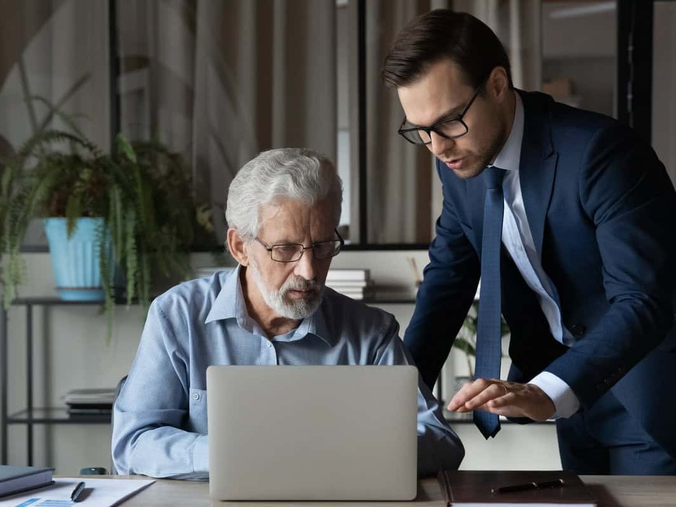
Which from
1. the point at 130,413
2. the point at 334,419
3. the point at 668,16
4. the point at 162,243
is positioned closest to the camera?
the point at 334,419

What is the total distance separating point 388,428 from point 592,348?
44 centimetres

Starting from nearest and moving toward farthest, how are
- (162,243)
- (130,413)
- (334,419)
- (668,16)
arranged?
(334,419) < (130,413) < (162,243) < (668,16)

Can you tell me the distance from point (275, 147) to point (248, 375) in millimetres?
2444

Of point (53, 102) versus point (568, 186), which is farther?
point (53, 102)

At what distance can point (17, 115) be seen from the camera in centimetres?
372

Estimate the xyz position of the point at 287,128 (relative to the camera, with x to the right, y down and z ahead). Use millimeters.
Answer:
(-214, -525, 3650)

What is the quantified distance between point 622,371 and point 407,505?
0.48m

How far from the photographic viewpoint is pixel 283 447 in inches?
50.8

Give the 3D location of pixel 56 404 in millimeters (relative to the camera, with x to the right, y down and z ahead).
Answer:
(-1179, 629, 3627)

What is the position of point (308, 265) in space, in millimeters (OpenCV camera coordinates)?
(-59, 24, 1707)

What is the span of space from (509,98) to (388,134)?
1875mm

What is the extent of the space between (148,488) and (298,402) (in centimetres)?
35

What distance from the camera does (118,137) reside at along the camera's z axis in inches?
133

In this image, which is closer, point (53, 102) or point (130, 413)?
point (130, 413)

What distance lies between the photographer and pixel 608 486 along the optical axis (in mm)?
1427

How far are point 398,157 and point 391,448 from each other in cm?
243

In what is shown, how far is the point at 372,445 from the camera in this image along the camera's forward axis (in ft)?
4.23

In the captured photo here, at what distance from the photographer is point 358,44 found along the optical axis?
3593 mm

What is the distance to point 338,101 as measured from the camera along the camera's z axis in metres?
3.64

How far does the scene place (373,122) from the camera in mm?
3620

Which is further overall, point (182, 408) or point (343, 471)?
point (182, 408)

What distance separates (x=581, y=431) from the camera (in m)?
1.96
